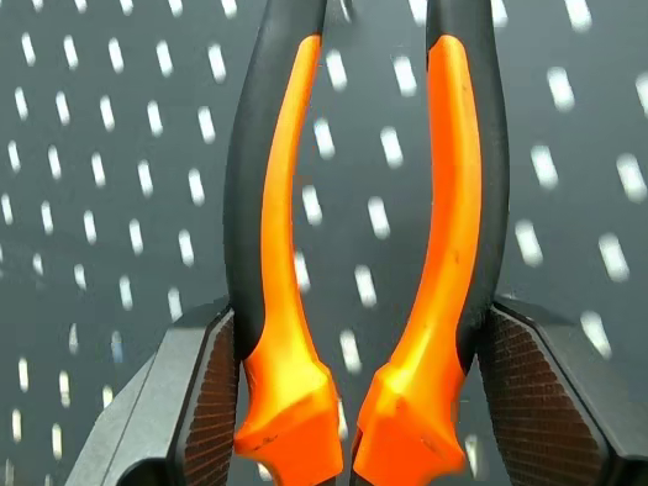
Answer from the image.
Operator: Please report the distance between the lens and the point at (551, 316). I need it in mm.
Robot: Somewhere near 81 millimeters.
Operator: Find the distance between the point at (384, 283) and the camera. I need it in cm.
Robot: About 14.8 centimeters from the camera.
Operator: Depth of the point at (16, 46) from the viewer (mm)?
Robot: The depth is 184 millimeters.
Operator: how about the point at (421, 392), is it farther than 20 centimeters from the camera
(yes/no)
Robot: No.
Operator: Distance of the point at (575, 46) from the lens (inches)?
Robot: About 5.6 inches from the camera.
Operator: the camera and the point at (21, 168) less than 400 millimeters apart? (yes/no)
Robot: Yes.
